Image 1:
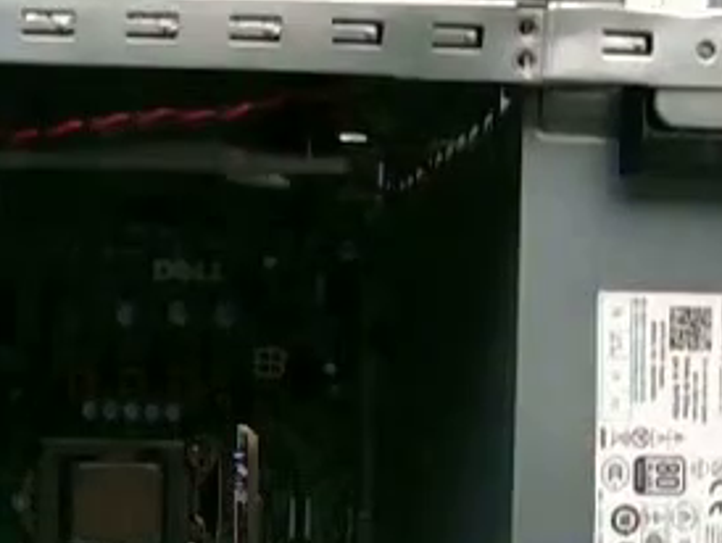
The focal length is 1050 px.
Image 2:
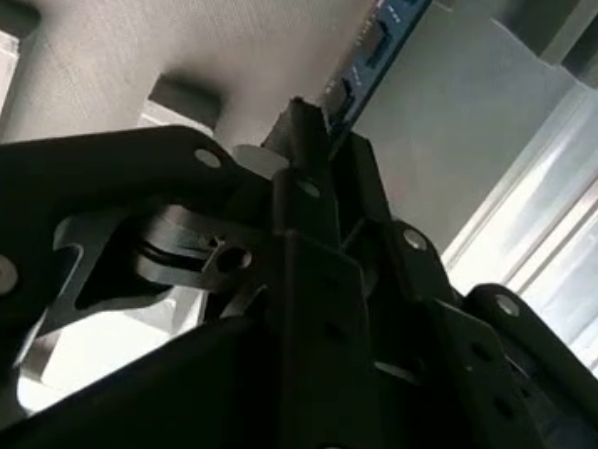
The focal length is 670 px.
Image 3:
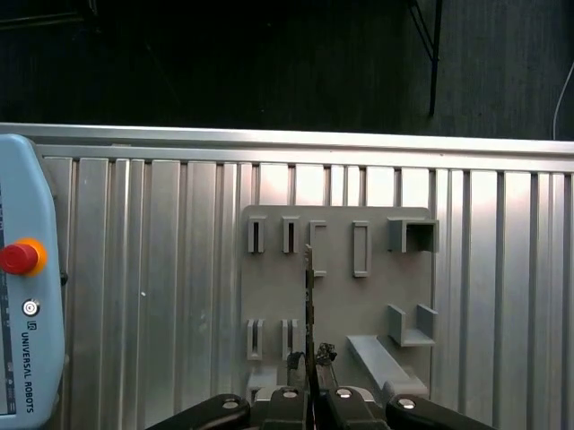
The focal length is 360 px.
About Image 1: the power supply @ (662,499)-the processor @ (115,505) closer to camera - The power supply.
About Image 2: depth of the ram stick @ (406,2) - 12.8cm.
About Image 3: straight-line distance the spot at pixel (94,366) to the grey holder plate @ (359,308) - 29.5cm.
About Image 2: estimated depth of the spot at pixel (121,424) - 6.8cm.
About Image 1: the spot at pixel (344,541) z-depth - 37.9cm.
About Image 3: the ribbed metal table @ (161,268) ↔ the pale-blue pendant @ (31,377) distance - 15.8cm.
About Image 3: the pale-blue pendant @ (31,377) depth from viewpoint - 34.4cm.
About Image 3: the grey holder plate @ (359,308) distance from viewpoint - 38.6cm.
